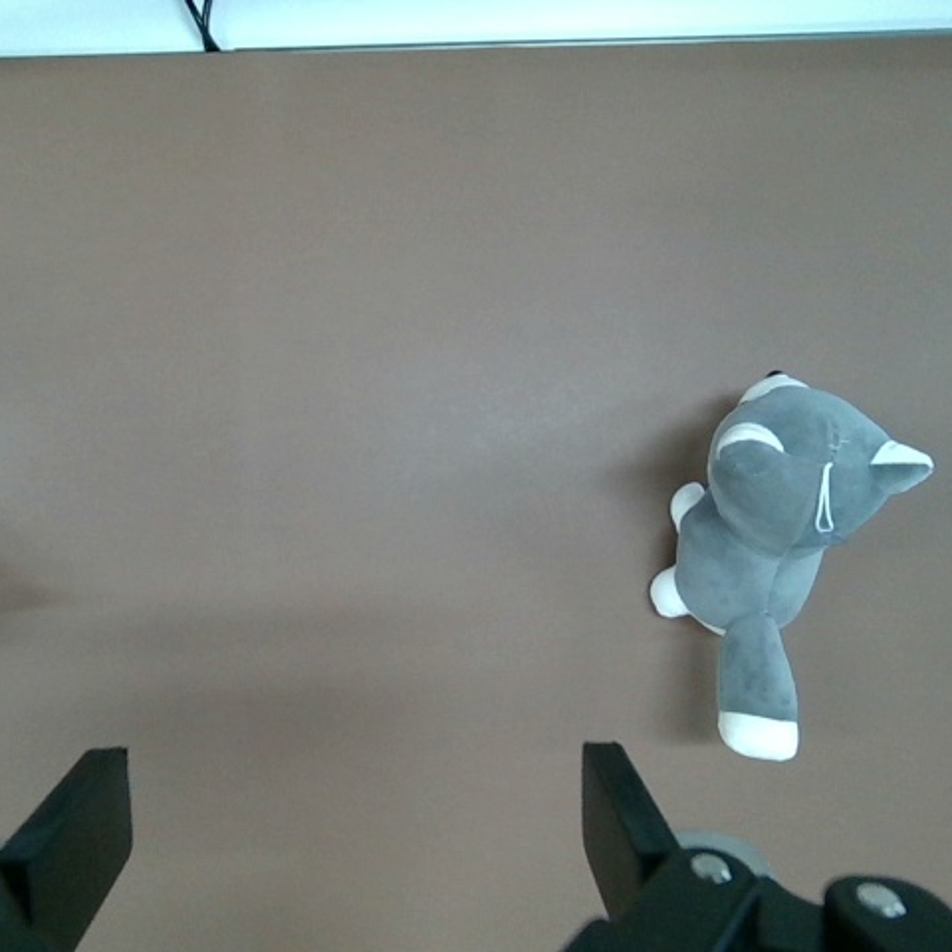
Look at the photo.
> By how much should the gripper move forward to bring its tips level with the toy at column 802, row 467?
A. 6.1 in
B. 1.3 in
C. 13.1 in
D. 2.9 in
C
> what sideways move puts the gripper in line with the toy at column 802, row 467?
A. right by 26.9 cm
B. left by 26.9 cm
A
